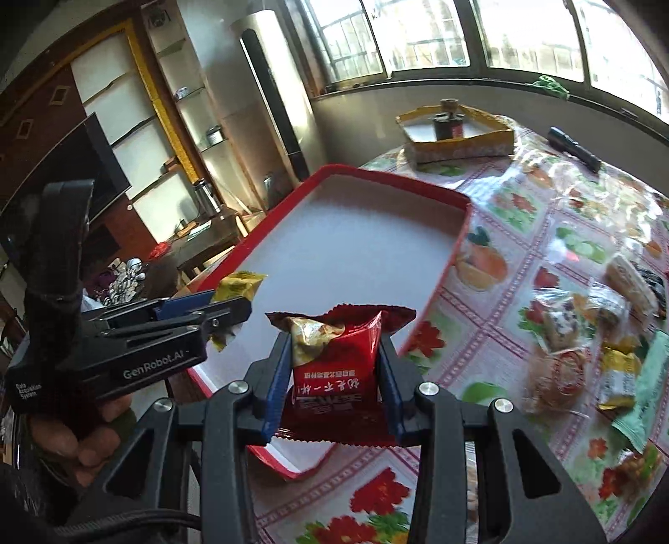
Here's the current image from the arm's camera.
From where the picture was taken, the yellow packet at (x=238, y=286) is about 19 centimeters away.
Seen from the camera, the red snack packet at (x=336, y=368) lies at a depth of 10 centimeters.
The depth at the fruit-print tablecloth at (x=523, y=209) is 26 centimeters.
